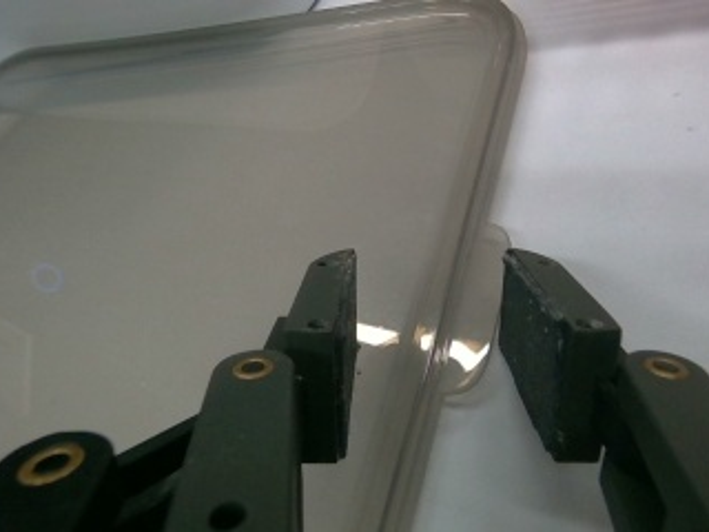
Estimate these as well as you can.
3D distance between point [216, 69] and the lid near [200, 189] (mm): 75
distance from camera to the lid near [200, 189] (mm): 187
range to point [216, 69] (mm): 228
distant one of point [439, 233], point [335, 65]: point [335, 65]
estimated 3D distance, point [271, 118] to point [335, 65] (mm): 34
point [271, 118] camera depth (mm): 193
